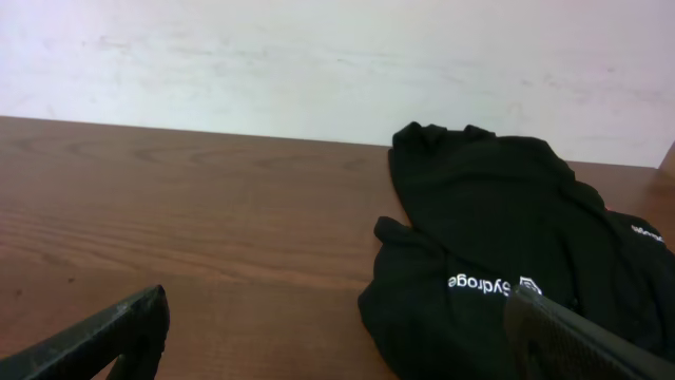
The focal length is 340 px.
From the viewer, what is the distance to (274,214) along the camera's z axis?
0.423 meters

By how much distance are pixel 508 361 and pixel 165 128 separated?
0.628 meters

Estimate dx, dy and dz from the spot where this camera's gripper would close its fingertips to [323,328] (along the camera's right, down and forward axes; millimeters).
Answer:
(-9, 84, 194)

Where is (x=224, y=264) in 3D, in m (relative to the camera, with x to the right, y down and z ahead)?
(-0.111, 0.076, 0.344)

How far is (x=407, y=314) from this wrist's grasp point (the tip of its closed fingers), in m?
0.212

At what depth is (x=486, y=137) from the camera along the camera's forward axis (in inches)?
21.70

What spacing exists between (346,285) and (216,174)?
10.75 inches

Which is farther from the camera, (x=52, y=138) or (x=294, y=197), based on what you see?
(x=52, y=138)

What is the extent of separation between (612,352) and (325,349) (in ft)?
0.785

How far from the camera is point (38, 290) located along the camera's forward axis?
0.301m

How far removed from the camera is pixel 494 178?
1.436ft

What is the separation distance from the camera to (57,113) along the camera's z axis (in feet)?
2.062

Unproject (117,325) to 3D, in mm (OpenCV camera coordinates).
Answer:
(-48, 30, 74)

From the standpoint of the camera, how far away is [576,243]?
13.51 inches

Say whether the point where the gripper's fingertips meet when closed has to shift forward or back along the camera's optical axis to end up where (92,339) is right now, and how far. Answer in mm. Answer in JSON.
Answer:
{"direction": "back", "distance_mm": 28}

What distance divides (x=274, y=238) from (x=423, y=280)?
167 mm

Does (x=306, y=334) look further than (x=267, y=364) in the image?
Yes

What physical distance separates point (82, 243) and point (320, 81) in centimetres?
39.6

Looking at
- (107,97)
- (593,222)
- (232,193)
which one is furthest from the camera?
(107,97)

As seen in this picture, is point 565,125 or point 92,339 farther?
point 565,125

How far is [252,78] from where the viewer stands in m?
0.572

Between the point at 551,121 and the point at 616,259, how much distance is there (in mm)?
319

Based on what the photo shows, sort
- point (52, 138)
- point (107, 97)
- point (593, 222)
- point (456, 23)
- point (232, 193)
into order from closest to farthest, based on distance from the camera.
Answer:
1. point (593, 222)
2. point (232, 193)
3. point (456, 23)
4. point (52, 138)
5. point (107, 97)

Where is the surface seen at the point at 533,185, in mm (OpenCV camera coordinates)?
(247, -4, 423)

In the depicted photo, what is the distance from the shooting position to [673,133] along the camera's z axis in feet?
1.862

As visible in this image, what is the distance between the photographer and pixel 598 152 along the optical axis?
0.594 meters

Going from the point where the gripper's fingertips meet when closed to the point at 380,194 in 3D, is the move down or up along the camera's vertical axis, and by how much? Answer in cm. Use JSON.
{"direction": "up", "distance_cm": 2.6}
